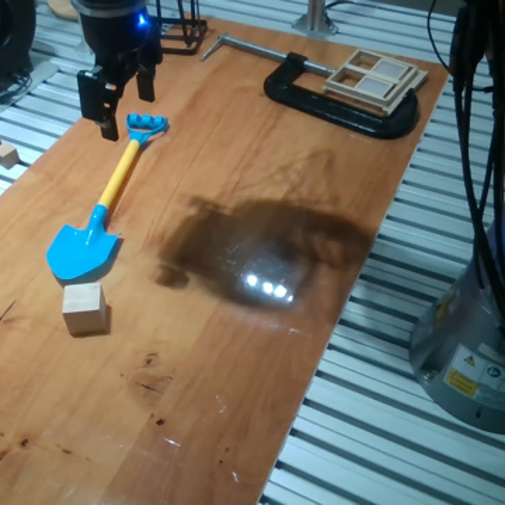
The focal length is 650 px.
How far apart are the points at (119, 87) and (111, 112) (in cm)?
3.1
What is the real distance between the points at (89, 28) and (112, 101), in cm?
8.7
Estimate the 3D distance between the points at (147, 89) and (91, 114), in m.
0.12
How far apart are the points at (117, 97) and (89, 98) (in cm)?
3.6
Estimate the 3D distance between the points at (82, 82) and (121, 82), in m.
0.05
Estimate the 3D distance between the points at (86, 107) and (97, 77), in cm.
4.5
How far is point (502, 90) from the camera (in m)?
0.52
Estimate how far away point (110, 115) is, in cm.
76.8
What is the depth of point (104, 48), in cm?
72.3
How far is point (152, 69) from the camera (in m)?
0.82
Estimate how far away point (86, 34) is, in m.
0.73
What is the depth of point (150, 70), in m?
0.82
